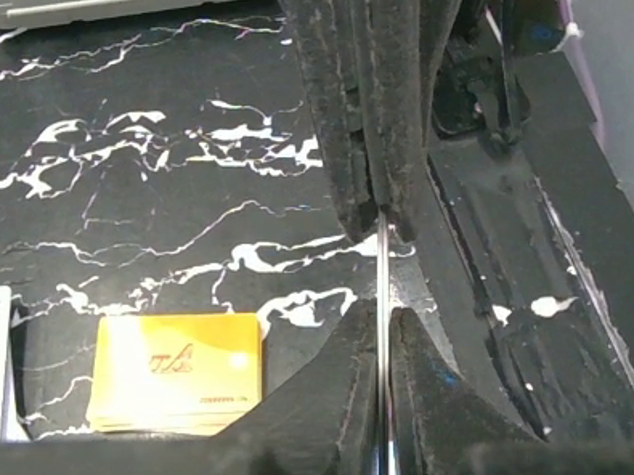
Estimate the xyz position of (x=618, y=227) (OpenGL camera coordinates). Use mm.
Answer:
(200, 7, -440)

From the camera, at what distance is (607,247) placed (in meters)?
0.433

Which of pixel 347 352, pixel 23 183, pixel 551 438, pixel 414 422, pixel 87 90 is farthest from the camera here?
pixel 87 90

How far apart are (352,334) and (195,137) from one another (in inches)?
14.24

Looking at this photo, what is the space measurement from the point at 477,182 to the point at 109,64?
0.852 feet

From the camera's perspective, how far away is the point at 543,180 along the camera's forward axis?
1.488 feet

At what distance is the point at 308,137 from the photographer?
1.528 ft

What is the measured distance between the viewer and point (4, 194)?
44.3 centimetres

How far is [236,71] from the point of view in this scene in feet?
1.593

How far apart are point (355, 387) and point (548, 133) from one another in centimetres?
41.5

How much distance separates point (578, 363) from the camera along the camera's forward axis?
40.5cm

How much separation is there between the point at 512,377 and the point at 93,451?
15.66 inches

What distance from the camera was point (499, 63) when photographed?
0.482 m

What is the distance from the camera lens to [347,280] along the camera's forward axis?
0.424 metres

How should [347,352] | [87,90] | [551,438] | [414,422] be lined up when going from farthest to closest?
[87,90] > [551,438] > [347,352] > [414,422]

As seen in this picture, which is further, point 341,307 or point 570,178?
point 570,178

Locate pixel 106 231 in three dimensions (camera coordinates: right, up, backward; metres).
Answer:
(-0.125, 0.003, -0.435)

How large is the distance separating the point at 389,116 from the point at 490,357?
0.342m

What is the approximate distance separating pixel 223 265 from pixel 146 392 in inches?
3.45

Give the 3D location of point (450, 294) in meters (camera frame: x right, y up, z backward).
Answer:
(0.083, -0.035, -0.424)

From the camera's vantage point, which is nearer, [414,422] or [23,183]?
[414,422]

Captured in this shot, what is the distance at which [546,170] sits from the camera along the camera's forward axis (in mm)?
457

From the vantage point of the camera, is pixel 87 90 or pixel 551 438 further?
pixel 87 90
